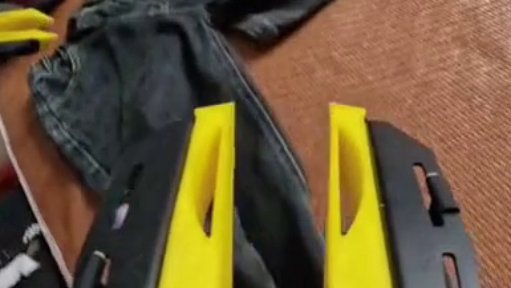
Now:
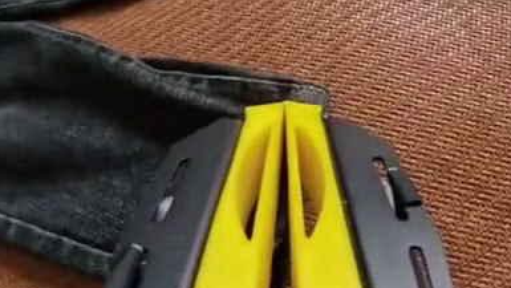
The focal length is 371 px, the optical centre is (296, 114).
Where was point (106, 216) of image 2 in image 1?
hidden
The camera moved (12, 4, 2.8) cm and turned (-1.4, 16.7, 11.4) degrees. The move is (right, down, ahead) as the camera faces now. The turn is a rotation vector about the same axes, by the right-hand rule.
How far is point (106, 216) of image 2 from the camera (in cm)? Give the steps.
Match in image 1: hidden, so can't triangulate
Estimated depth ~ 21.0 cm
